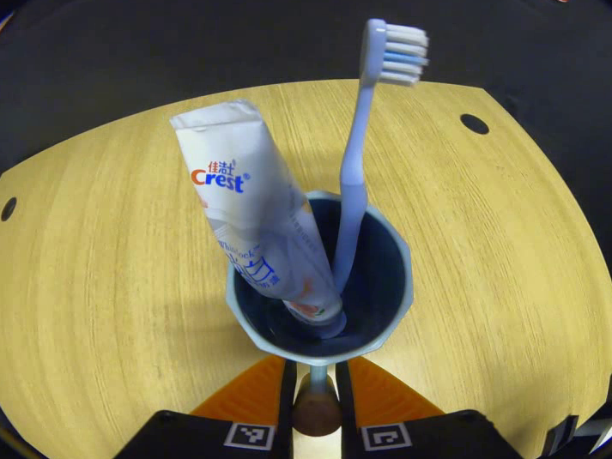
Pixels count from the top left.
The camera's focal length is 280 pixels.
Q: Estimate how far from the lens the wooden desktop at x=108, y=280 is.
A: Close to 209mm.
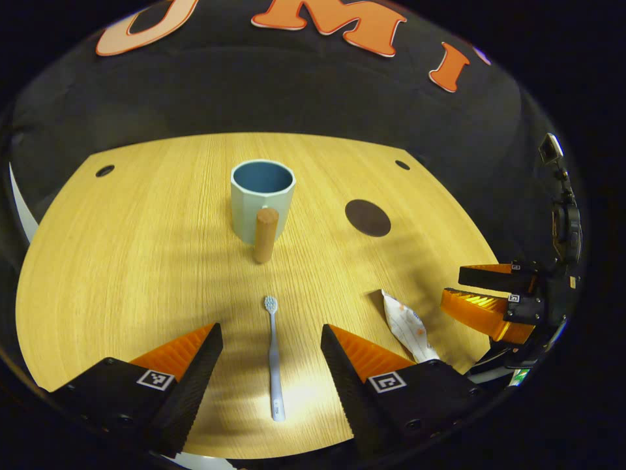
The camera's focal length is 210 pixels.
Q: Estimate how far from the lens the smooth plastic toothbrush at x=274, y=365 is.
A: Close to 167mm.
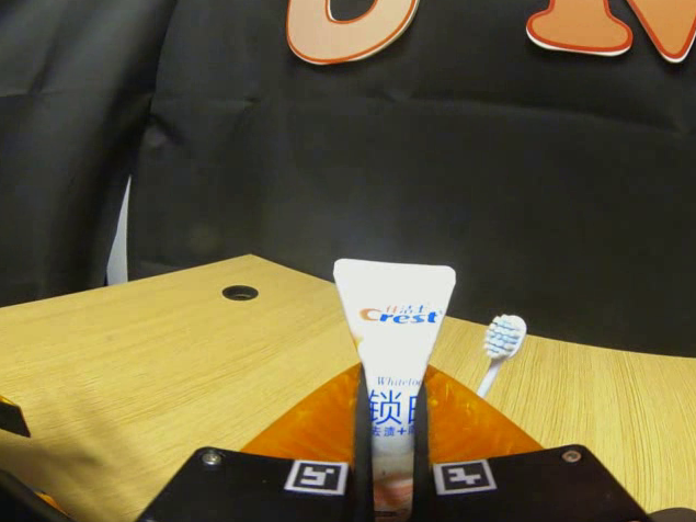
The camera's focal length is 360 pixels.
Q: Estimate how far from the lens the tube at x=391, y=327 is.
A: Close to 145mm.
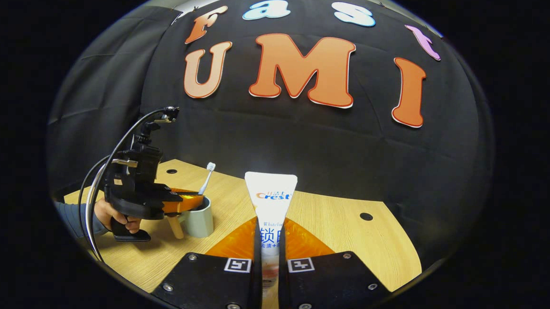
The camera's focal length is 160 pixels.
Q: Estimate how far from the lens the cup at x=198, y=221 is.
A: Close to 260mm.
